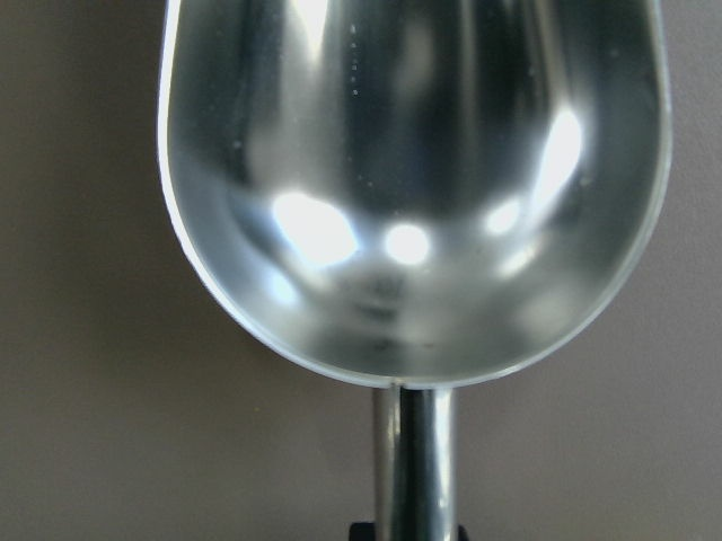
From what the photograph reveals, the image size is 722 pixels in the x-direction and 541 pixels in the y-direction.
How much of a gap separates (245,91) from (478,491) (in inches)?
5.57

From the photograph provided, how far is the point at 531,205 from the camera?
124 mm

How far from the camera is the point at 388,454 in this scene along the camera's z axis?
10.8 centimetres

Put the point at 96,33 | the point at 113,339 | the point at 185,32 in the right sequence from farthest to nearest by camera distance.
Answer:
the point at 113,339
the point at 96,33
the point at 185,32

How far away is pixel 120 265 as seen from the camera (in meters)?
0.15

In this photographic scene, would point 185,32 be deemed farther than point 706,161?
No

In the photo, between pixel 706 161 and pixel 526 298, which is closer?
pixel 526 298

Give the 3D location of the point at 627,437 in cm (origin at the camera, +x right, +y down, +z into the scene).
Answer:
(8.5, 5.4, 16.7)

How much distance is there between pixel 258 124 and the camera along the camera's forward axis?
0.398ft

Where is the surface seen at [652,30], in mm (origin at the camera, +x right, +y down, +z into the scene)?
(64, -53, 115)

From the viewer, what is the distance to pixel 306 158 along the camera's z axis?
125 millimetres

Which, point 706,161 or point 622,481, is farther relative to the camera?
point 622,481

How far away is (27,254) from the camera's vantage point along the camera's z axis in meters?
0.15

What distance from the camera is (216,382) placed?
0.16 m

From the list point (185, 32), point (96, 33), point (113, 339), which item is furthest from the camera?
point (113, 339)

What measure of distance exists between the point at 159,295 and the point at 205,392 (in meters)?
0.03

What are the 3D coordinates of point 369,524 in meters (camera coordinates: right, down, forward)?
(0.002, 0.062, 0.125)

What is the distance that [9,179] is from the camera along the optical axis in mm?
143

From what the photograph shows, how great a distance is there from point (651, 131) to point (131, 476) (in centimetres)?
17.9

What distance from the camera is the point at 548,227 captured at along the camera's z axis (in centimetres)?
12.3

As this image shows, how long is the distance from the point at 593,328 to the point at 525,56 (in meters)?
0.08

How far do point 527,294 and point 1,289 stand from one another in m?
0.15

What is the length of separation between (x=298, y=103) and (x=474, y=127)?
43mm
